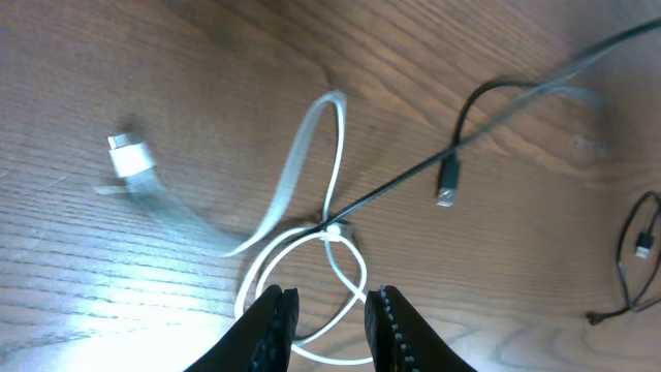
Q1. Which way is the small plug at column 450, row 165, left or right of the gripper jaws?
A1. right

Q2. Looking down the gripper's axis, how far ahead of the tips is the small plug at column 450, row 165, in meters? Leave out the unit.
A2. 0.207

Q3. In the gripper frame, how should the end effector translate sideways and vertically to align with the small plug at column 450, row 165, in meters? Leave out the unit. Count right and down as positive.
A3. (0.106, 0.043)

